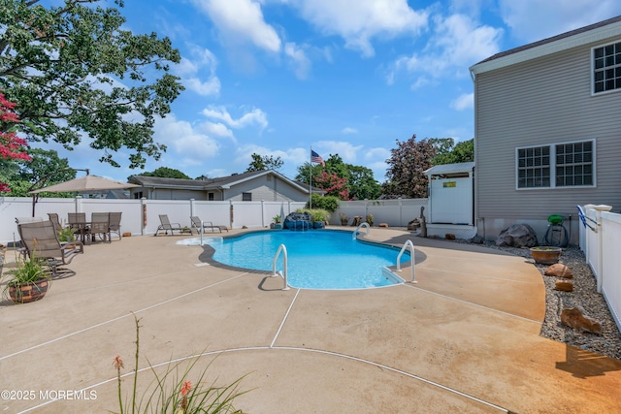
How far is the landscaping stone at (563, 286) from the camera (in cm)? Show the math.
Edges: (554, 286), (573, 286)
Physical span ≈ 31.3 cm
Span in pixels = 573 - 554 = 19 px
Focal length ≈ 290 px
Depth = focal length * physical span / span in pixels = 290 * 31.3 / 19 = 477.7 cm
